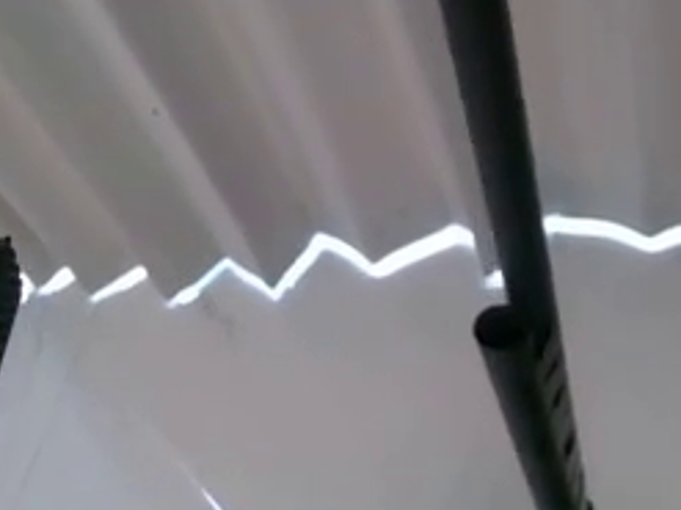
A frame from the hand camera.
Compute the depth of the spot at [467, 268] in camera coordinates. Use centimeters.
~132.9 centimetres.
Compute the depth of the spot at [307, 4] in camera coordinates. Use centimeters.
~108.1 centimetres.
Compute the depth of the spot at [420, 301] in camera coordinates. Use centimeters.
~132.1 centimetres.
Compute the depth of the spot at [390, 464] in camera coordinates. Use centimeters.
~116.7 centimetres.
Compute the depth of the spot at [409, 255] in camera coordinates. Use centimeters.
~138.4 centimetres.
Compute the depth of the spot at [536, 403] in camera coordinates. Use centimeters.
~39.0 centimetres.
